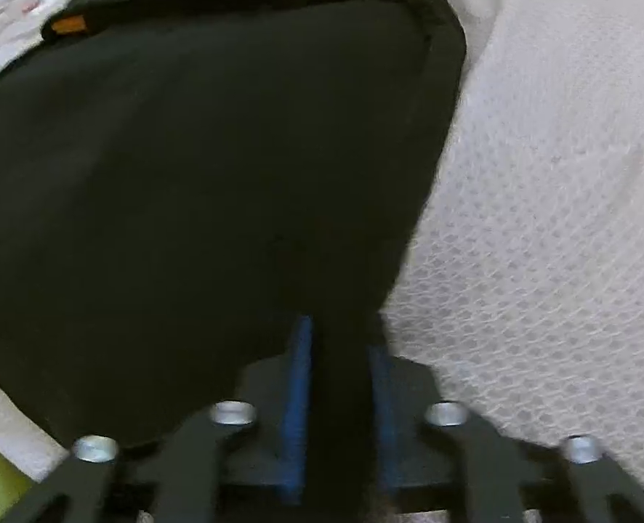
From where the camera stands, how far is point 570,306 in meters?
0.109

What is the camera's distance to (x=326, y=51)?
0.599ft

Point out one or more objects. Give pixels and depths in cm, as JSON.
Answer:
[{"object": "shirt", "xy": [195, 175], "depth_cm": 16.5}]

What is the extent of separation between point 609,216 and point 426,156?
6.4 centimetres

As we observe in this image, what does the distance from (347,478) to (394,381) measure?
1.47 inches

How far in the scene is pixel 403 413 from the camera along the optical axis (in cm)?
8.4

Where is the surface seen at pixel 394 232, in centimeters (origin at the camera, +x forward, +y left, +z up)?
(13.5, -2.2, 0.9)

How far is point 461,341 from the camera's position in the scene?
0.115 m

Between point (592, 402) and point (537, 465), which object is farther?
point (592, 402)

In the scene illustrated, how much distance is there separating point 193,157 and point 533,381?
5.68 inches

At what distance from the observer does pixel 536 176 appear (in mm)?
131

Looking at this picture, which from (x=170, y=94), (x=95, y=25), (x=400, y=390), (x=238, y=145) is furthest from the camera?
(x=95, y=25)

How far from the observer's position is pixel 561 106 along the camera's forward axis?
14.0cm

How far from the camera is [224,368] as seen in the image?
0.134 m

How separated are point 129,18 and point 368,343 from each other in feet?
0.974

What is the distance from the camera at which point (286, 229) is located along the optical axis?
145 mm

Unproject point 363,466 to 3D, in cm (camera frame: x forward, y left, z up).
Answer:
(10.9, -1.1, -5.5)

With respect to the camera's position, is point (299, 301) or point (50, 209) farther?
point (50, 209)
